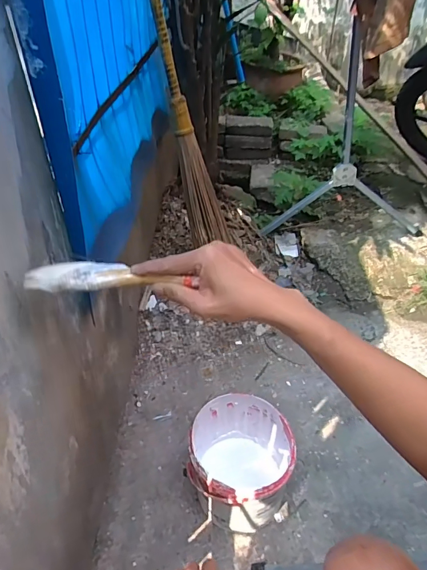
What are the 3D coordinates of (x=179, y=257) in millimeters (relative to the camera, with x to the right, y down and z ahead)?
(-33, -27, 381)

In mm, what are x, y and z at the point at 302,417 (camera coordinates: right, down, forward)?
(206, 305, 907)

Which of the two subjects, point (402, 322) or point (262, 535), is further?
point (402, 322)

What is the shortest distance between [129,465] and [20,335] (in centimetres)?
50.8

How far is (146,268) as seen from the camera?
39.4 cm

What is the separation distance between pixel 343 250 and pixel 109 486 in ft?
3.261

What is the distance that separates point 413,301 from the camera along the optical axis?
3.892 feet

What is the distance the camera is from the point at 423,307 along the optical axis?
3.834 feet

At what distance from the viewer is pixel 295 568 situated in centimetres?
64.0

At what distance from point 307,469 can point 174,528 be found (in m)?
0.288

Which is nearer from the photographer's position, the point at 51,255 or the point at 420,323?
the point at 51,255

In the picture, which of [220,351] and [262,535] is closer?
[262,535]

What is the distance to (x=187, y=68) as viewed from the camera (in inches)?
43.10

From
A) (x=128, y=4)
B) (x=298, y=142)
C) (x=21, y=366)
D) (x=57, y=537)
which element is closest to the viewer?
(x=21, y=366)

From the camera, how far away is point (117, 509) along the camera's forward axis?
29.85 inches

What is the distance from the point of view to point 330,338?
0.358 metres

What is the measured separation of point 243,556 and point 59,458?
391 mm

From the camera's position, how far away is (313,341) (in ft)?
1.184

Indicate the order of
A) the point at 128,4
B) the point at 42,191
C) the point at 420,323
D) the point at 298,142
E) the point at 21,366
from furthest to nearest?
1. the point at 298,142
2. the point at 420,323
3. the point at 128,4
4. the point at 42,191
5. the point at 21,366

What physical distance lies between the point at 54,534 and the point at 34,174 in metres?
0.470

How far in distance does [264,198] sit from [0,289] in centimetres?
140.8

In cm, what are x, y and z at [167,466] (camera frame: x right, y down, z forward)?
(-9.7, 38.4, 82.7)

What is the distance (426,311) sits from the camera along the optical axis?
1159mm
